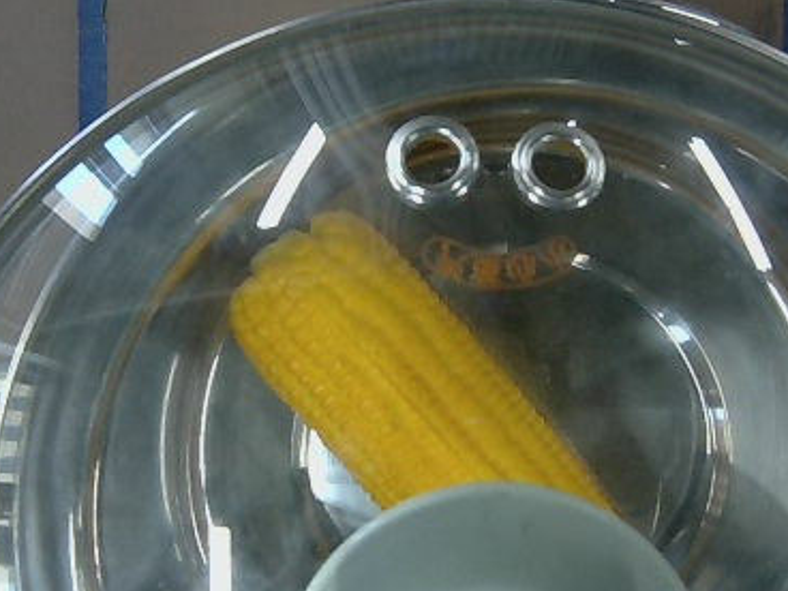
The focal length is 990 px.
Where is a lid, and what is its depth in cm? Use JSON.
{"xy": [11, 482], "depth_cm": 22.0}
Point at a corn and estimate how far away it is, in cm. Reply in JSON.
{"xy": [397, 395], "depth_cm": 25.0}
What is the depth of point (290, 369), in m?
0.26
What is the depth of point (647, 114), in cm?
22.7
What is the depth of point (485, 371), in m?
0.26
